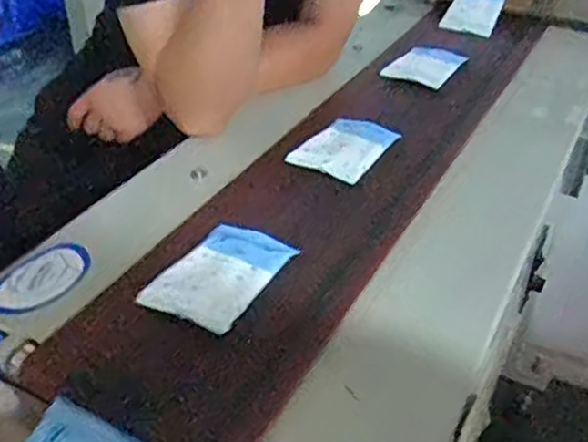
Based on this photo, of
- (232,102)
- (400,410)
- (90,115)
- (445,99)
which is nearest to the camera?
(400,410)

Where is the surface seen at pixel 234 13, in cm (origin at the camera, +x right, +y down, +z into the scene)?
(-6.1, -21.3, 71.4)

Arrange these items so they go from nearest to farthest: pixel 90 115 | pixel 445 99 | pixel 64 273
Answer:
pixel 64 273 < pixel 90 115 < pixel 445 99

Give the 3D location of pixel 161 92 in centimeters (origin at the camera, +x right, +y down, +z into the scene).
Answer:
(-14.9, -14.5, 79.2)

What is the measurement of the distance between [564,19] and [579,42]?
4.8 cm

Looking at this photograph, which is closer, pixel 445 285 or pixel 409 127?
pixel 409 127

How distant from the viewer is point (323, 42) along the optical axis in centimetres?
94.5

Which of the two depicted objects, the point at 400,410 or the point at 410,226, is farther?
the point at 410,226

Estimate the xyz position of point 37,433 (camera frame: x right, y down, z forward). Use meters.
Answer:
(-0.186, 0.154, 0.512)

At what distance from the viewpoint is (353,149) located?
787 mm

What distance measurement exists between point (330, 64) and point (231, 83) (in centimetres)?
24.3

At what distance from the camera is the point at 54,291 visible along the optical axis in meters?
0.612

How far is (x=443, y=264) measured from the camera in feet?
4.088

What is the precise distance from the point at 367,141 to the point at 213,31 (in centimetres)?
21.6

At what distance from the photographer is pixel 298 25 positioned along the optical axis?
0.940m

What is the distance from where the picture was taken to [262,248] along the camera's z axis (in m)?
0.647

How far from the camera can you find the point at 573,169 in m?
1.151

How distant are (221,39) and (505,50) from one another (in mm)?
694

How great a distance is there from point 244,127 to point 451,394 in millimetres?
378

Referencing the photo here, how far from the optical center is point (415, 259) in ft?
4.142

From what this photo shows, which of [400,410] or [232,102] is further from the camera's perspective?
[232,102]

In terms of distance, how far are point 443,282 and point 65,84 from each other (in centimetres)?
74.3

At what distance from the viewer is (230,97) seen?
762 millimetres
